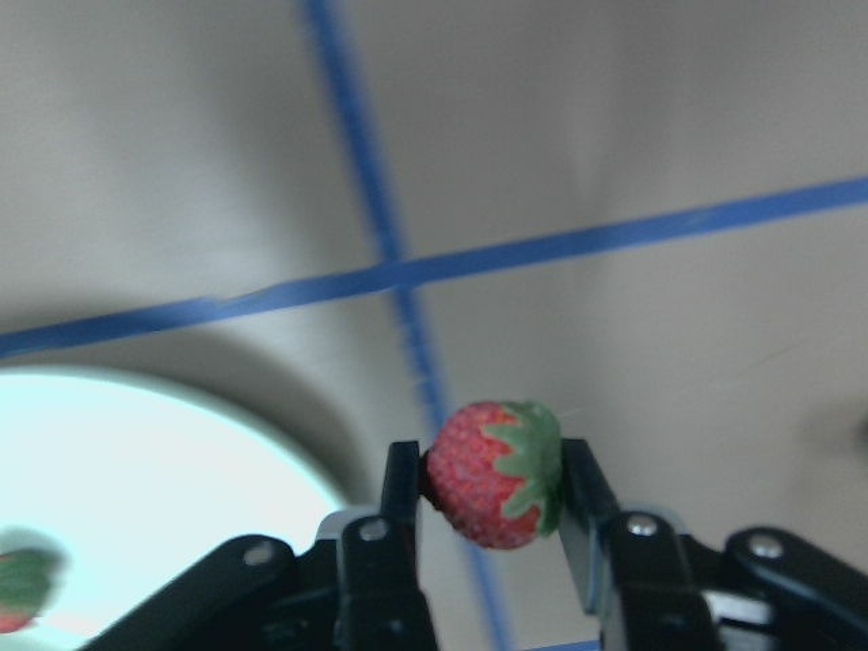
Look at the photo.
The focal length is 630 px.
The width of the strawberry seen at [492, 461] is 3.0cm.
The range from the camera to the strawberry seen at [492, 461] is 12.9cm.
